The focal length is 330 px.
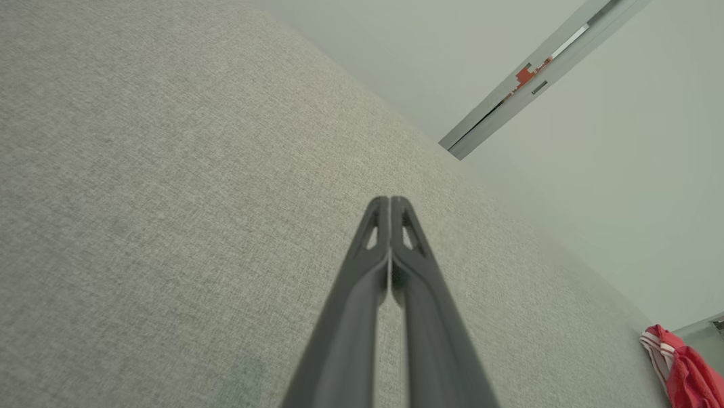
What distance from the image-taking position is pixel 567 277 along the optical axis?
0.437 metres

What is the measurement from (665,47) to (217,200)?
79.7 centimetres

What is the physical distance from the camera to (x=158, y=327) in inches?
5.93

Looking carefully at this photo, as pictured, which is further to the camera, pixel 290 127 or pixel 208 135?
pixel 290 127

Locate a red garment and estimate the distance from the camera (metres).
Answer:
[710, 397], 0.364 metres

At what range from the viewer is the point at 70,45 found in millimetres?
203

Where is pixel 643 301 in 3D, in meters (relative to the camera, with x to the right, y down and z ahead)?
(0.857, 0.299, 0.955)

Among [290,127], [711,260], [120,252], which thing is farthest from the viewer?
[711,260]

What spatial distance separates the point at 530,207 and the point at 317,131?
727 millimetres

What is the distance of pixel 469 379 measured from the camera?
56 millimetres

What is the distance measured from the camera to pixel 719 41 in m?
0.531

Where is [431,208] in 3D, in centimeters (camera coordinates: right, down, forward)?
(6.8, 0.4, 32.3)

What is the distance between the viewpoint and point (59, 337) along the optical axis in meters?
0.130

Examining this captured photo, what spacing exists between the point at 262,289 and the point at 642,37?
0.769 metres

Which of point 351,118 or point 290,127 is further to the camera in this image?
point 351,118

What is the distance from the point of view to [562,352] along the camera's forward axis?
31.4 cm

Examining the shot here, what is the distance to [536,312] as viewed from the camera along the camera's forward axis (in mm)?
328

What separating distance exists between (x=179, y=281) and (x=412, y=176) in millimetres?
234
